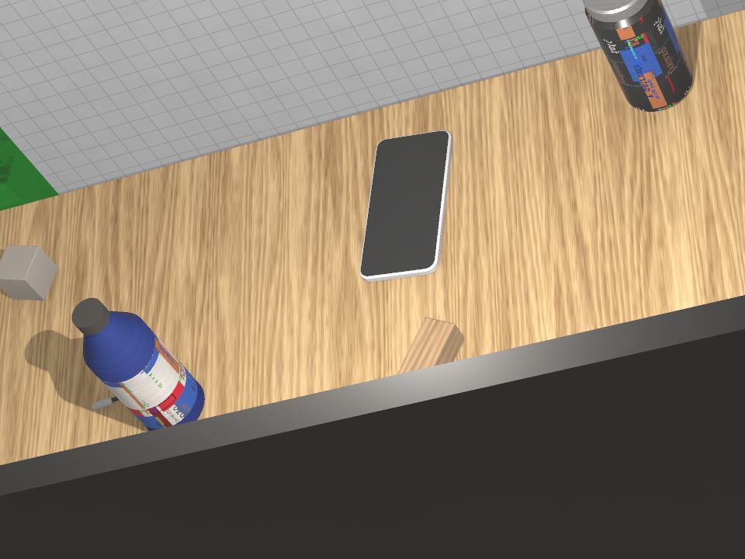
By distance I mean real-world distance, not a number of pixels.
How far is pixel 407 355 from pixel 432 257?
116 mm

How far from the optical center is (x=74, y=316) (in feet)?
5.988

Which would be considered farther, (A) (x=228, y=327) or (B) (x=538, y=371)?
(A) (x=228, y=327)

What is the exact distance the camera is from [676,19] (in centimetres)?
240.6

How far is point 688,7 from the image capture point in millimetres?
2389

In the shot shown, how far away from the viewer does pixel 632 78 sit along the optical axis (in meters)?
1.875

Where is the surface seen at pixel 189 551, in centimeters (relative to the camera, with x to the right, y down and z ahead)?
(-10.6, 15.8, 123.8)

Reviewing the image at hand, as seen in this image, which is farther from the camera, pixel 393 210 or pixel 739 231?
pixel 393 210

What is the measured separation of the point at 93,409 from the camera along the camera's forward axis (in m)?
1.978

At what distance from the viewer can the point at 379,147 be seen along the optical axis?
2012 millimetres

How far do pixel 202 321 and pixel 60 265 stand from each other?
0.194m

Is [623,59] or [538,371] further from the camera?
[623,59]

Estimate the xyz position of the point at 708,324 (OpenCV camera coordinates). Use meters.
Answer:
(0.168, 0.022, 1.064)

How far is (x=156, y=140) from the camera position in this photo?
2.574m

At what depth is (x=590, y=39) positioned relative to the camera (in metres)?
2.432

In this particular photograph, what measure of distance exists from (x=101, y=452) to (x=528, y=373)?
0.814 feet

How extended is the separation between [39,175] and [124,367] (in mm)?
1448
